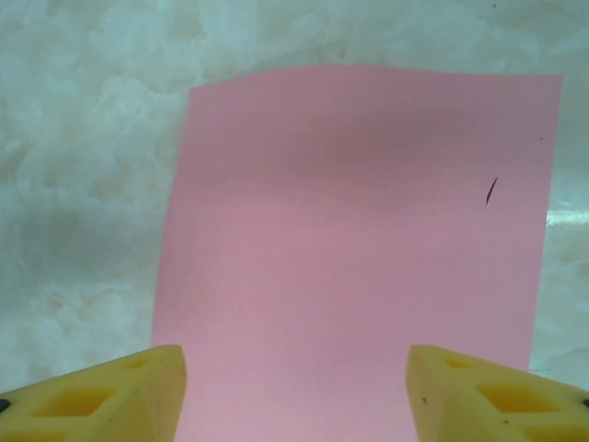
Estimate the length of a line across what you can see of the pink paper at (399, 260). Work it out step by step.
True size ≈ 19.7 cm
Endpoints: (163, 247), (539, 269)
Size in pixels = √((539 − 163)² + (269 − 247)²) = 377 px
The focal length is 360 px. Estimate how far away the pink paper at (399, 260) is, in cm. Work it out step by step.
Depth = focal length × true size ÷ size in pixels = 360 × 19.7 ÷ 377 = 18.8 cm
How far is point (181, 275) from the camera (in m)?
0.211
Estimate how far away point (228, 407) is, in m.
0.212
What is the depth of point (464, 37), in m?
0.165
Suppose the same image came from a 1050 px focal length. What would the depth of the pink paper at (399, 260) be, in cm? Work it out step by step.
Depth = focal length × true size ÷ size in pixels = 1050 × 19.7 ÷ 377 = 54.9 cm
